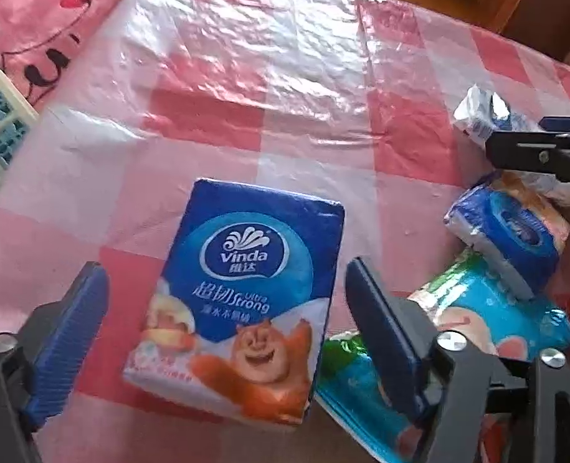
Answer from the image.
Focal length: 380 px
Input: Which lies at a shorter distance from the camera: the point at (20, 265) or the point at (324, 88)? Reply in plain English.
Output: It's the point at (20, 265).
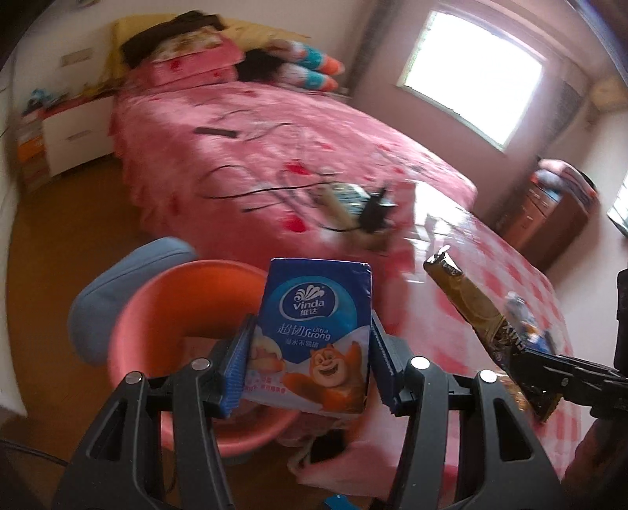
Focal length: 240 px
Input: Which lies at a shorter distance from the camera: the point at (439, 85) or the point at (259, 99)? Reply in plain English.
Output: It's the point at (259, 99).
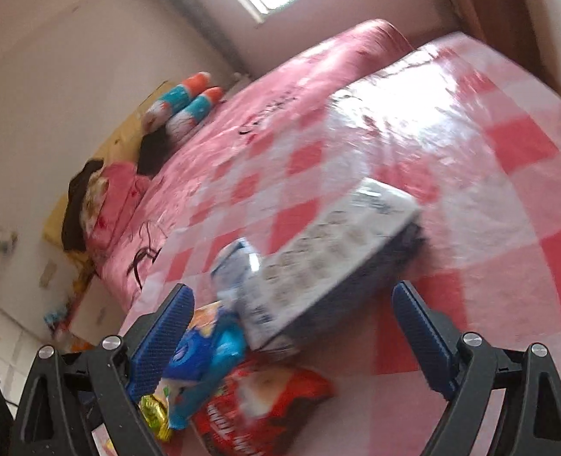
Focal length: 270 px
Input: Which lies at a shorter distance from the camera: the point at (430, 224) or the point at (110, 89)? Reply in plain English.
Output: It's the point at (430, 224).
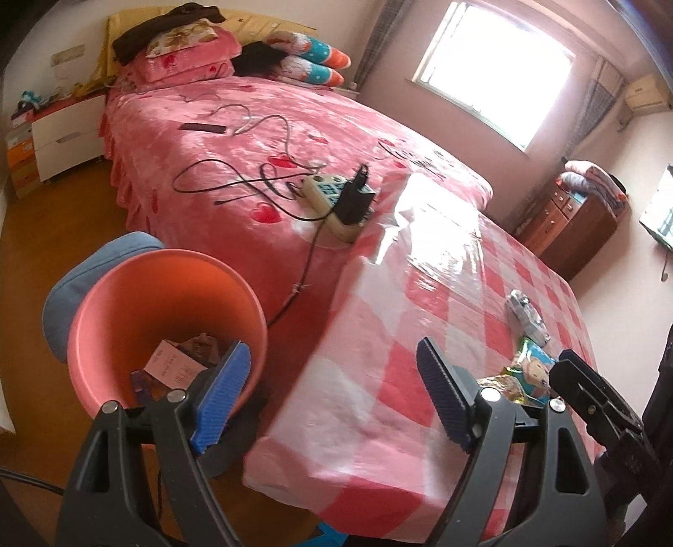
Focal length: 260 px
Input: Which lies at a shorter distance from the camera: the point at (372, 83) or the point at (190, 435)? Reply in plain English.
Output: It's the point at (190, 435).
